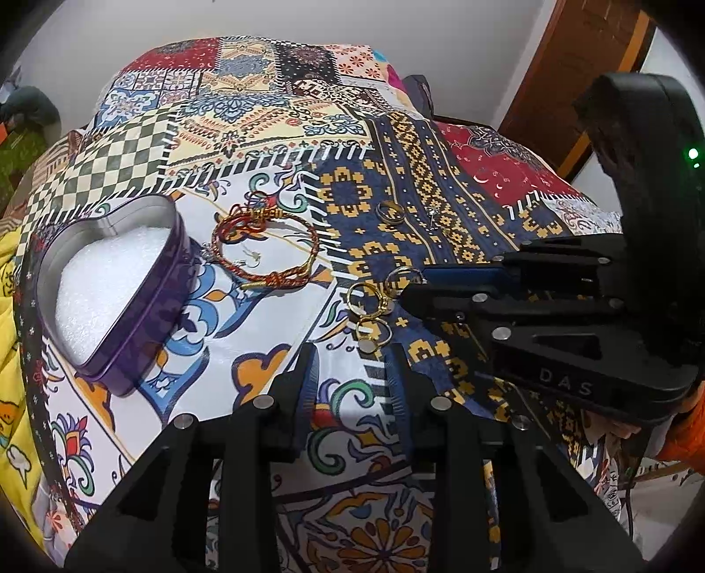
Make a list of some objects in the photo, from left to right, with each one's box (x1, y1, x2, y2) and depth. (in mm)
- red braided bracelet: [204, 204, 319, 290]; 156 mm
- gold ring: [355, 317, 393, 354]; 128 mm
- gold ring: [375, 200, 405, 226]; 196 mm

